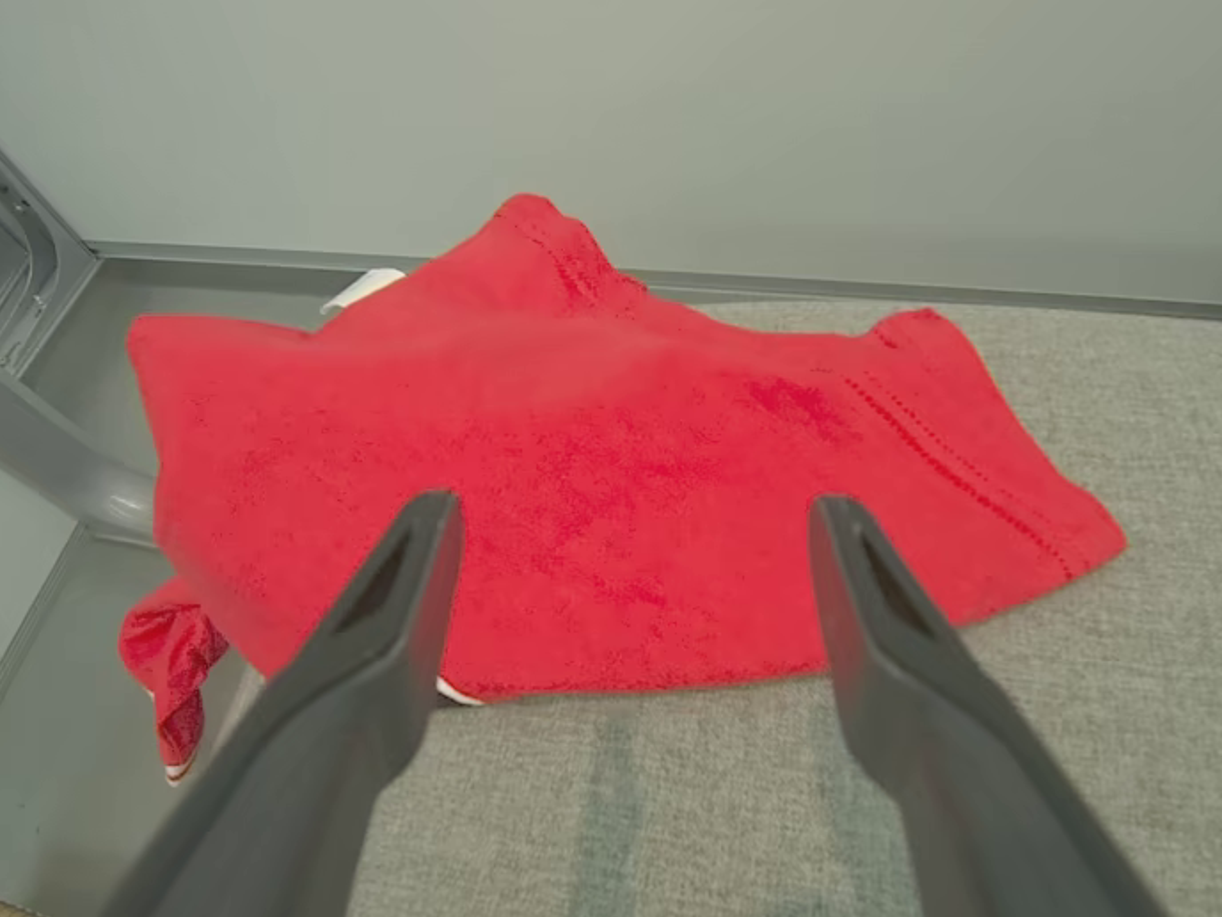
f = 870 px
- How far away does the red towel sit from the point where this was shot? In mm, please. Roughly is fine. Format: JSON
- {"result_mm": 214}
